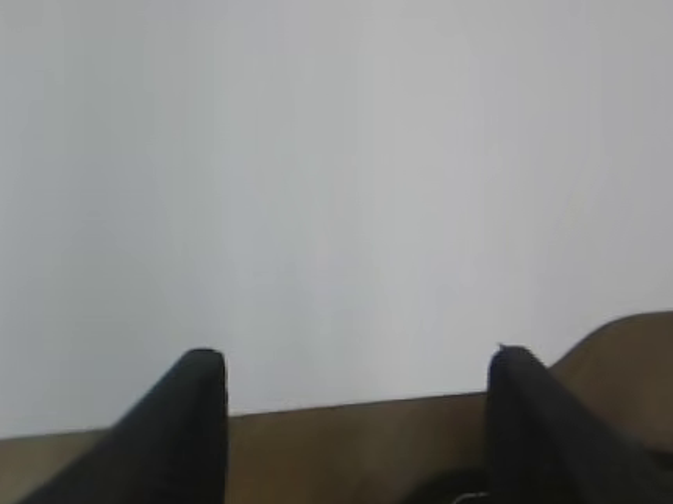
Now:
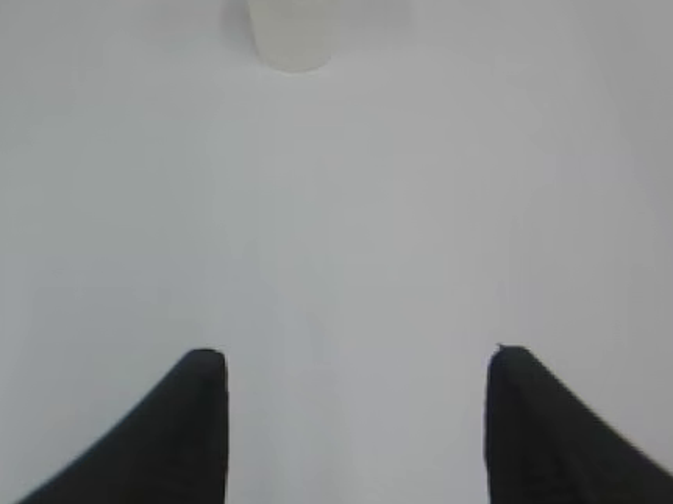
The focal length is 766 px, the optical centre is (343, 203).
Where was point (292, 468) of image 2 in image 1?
[296, 290]
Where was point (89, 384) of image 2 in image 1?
[61, 191]
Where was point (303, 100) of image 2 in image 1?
out of view
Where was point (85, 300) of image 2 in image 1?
[44, 87]
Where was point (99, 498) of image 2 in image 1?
on the gripper
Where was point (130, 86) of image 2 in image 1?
out of view
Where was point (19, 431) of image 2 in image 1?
out of view
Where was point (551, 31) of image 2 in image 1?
out of view
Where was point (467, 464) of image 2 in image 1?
[490, 287]
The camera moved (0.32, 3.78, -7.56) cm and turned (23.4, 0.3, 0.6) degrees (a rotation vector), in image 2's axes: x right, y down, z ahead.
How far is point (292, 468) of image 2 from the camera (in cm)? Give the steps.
In image 1: (296, 290)
Lens distortion: small
Without the rotation = (296, 290) rotated by (-23.4, -0.3, -0.6) degrees = (288, 644)
Disparity in y = 644 − 468 = 176 px
Pixels from centre = 644 − 203 = 441 px
Depth = (focal length × move down − pixels from centre × move ahead) ÷ disparity = (766 × 3.78 − 441 × (-7.56)) ÷ 176 = (2895.48 − (-3333.96)) ÷ 176 = 6229.44 ÷ 176 = 35.4 cm
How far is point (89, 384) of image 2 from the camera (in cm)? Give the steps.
In image 1: (61, 191)
Lens distortion: small
Without the rotation = (61, 191) rotated by (-23.4, -0.3, -0.6) degrees = (34, 524)
Disparity in y = 524 − 384 = 140 px
Pixels from centre = 524 − 203 = 321 px
Depth = (focal length × move down − pixels from centre × move ahead) ÷ disparity = (766 × 3.78 − 321 × (-7.56)) ÷ 140 = (2895.48 − (-2426.76)) ÷ 140 = 5322.24 ÷ 140 = 38.0 cm
